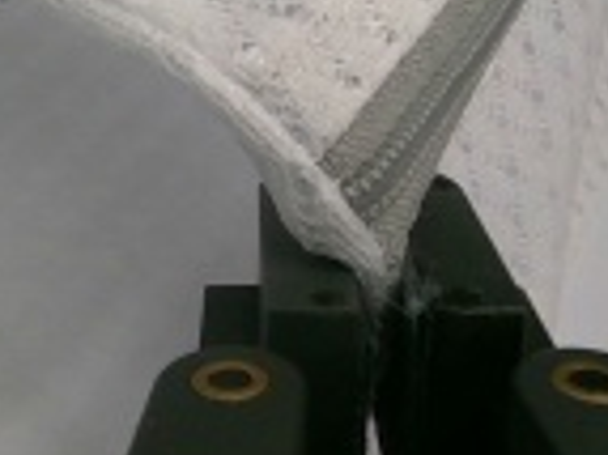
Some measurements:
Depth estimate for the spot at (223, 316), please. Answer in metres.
Its depth is about 0.092 m.
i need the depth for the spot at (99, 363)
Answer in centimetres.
I'd say 12.5 cm.
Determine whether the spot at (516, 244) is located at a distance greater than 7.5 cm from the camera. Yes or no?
Yes
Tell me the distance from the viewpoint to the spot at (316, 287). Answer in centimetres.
Its depth is about 8.3 cm.
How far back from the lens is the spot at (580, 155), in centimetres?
The spot at (580, 155) sits about 17.9 cm away.
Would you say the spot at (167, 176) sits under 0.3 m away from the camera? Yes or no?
Yes
